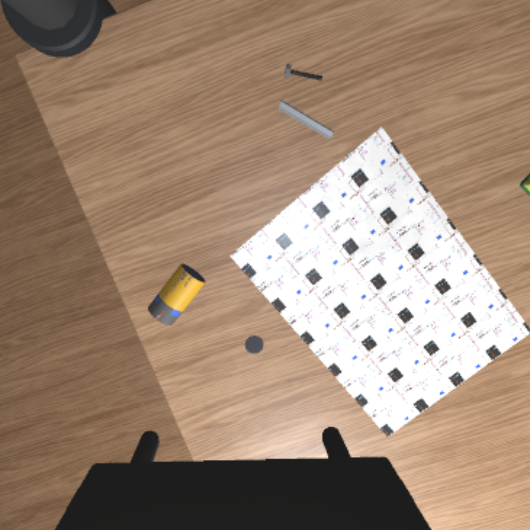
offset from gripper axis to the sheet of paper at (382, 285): Right by 6.4 in / up by 0.5 in.
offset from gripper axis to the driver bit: Right by 2.7 in / up by 7.4 in.
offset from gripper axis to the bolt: Right by 2.4 in / up by 9.1 in.
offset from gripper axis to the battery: Left by 2.6 in / up by 0.3 in.
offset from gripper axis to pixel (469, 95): Right by 9.4 in / up by 8.4 in.
